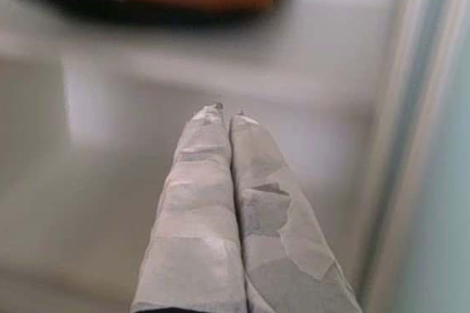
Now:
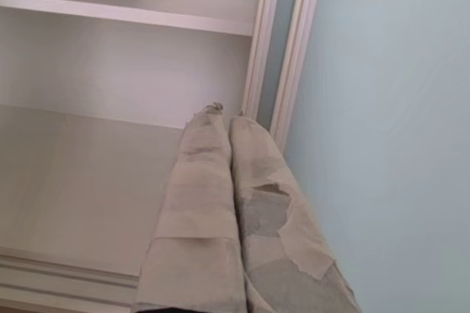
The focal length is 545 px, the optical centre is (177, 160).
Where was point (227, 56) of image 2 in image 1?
[351, 115]
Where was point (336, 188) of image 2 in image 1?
[466, 271]
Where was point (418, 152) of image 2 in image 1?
out of view
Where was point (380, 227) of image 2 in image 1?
out of view
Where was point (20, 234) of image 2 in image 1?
[134, 280]
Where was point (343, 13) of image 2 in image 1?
out of view
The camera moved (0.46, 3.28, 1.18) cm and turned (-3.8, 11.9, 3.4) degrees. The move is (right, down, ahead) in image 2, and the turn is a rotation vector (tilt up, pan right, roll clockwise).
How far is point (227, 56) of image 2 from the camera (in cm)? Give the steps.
In image 1: (351, 115)
Lens distortion: small
With the camera's turn undone = (351, 115) rotated by (3.8, -11.9, -3.4) degrees = (229, 74)
Parallax in y = 74 − 56 = 18 px
Pixels from centre = 74 − 160 = -86 px
Depth = (focal length × move down − pixels from centre × move ahead) ÷ parallax = (545 × 3.28 − (-86) × 1.18) ÷ 18 = (1787.6 − (-101.48)) ÷ 18 = 1889.08 ÷ 18 = 104.9 cm
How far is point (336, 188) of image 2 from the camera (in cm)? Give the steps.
In image 1: (466, 271)
Lens distortion: small
With the camera's turn undone = (466, 271) rotated by (3.8, -11.9, -3.4) degrees = (336, 214)
Parallax in y = 214 − 188 = 26 px
Pixels from centre = 214 − 160 = 54 px
Depth = (focal length × move down − pixels from centre × move ahead) ÷ parallax = (545 × 3.28 − 54 × 1.18) ÷ 26 = (1787.6 − 63.72) ÷ 26 = 1723.88 ÷ 26 = 66.3 cm
